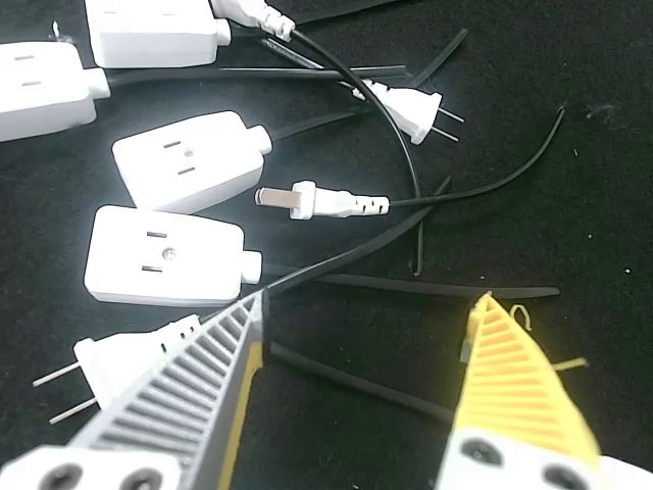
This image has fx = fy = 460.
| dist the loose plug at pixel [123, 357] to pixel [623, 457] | 7.6 inches. |
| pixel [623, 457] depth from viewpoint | 7.2 inches. |
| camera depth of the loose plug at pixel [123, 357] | 5.9 inches. |
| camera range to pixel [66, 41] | 7.7 inches. |
